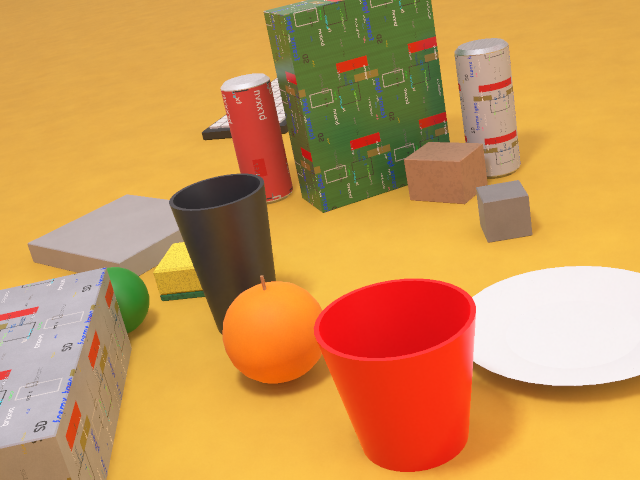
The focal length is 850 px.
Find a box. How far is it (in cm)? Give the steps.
Position in the image: (356, 93)
Edges: (284, 112), (441, 80)
Apparent size = sqrt((441 - 284)**2 + (112 - 80)**2) = 160 px
True size ~ 16.4 cm
Distance from the camera = focal length * true size / apparent size = 850 * 16.4 / 160 = 87.1 cm
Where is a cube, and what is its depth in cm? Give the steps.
Position in the image: (504, 211)
Edges: (499, 183), (509, 238)
Apparent size = sqrt((509 - 499)**2 + (238 - 183)**2) = 56 px
True size ~ 5.0 cm
Distance from the camera = focal length * true size / apparent size = 850 * 5.0 / 56 = 75.9 cm
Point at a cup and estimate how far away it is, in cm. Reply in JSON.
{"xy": [405, 391], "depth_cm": 45.0}
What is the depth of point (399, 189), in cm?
89.7
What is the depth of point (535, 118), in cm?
103.1
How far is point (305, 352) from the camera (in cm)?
56.7
